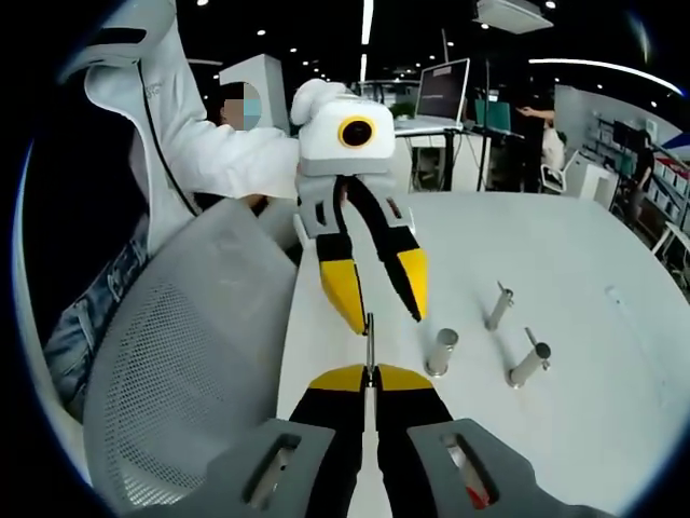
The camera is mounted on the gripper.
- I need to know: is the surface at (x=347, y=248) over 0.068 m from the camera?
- yes
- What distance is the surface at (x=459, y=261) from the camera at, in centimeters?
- around 35.2 cm
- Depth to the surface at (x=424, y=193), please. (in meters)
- around 0.576 m
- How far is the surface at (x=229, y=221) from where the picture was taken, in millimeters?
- around 273 mm
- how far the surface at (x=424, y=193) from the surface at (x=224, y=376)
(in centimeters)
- around 58.7 cm
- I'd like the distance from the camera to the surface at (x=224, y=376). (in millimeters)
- around 200 mm
